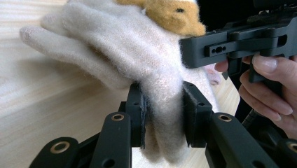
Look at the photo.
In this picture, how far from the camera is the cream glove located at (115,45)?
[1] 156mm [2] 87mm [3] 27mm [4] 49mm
2

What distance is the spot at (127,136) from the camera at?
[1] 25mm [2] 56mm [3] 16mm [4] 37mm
2

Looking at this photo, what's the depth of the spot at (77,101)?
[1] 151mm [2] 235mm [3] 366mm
1

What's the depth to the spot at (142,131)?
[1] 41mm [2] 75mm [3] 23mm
2

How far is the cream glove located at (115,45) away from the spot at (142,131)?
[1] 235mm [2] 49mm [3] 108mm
2

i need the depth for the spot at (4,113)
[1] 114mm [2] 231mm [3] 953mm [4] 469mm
1

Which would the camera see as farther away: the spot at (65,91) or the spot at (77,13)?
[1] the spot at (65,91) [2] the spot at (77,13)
1

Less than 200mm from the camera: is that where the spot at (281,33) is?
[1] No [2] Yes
2

